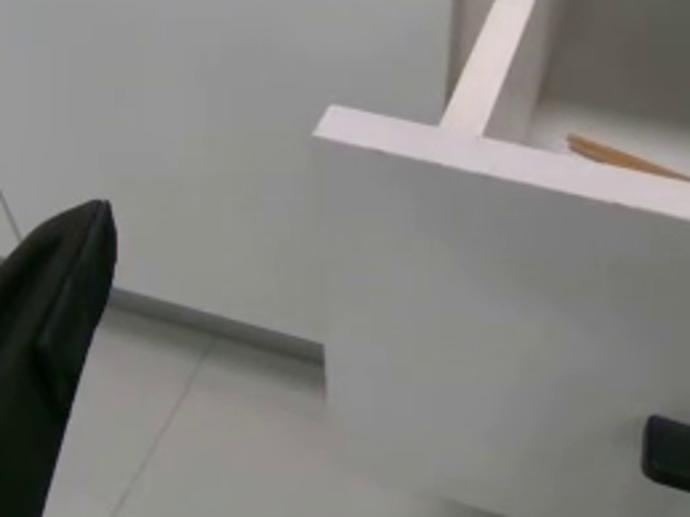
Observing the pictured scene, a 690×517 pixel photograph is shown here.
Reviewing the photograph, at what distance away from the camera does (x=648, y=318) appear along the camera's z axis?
27.9 centimetres

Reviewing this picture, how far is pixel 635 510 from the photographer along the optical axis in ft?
1.219

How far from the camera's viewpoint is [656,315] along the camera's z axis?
278 mm

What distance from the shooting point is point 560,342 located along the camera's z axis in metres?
0.303

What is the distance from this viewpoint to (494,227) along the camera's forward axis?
271mm

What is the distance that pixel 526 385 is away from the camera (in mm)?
329

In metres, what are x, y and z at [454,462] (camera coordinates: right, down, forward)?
(0.050, 0.093, 0.391)

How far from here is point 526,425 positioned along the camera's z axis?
0.350 m

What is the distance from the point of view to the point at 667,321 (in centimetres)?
27.8

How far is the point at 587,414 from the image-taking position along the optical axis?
1.088ft
